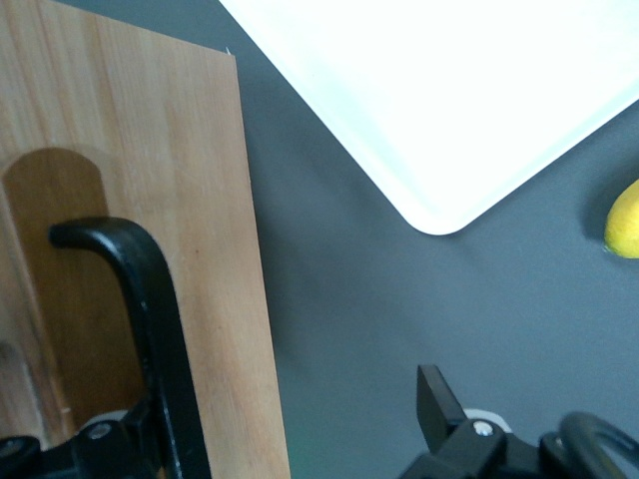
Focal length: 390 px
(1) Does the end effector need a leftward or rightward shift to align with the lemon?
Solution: Right.
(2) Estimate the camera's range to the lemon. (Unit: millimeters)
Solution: 253 millimeters.
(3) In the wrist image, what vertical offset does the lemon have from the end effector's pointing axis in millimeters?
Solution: Up by 51 millimeters.
